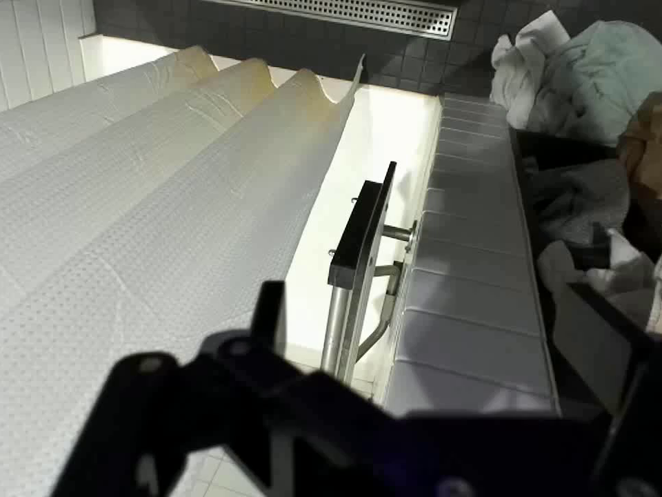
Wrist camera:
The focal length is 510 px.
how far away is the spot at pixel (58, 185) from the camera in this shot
Roughly 65.4 centimetres from the viewpoint.
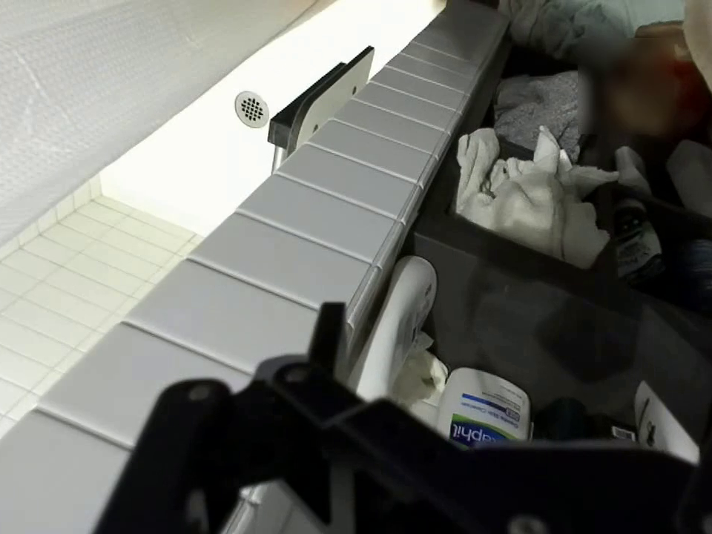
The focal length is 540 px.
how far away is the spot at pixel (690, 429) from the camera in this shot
Roughly 12.9 centimetres from the viewpoint.
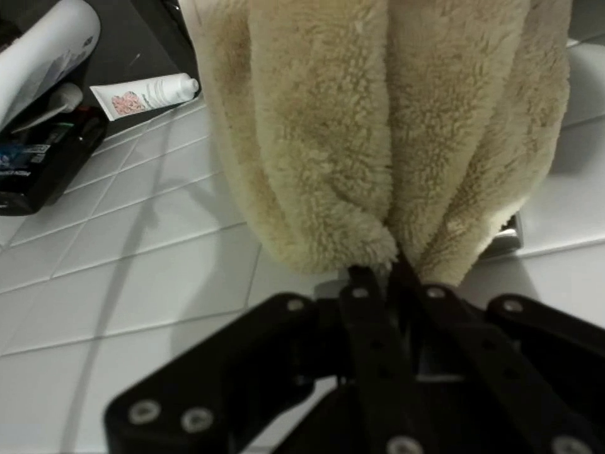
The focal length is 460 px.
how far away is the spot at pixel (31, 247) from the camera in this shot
Roughly 45.4 centimetres from the viewpoint.
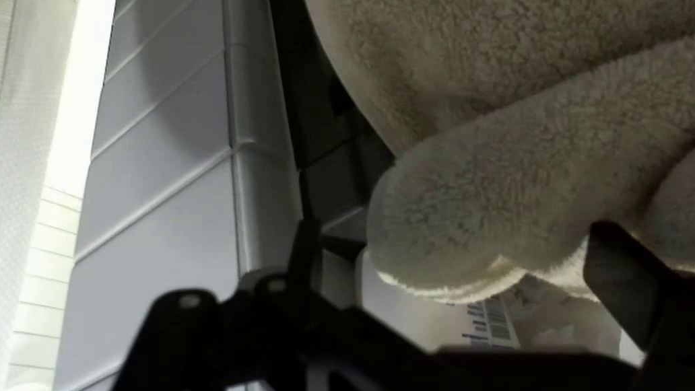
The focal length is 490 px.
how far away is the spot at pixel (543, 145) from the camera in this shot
Roughly 12.6 centimetres from the viewpoint.
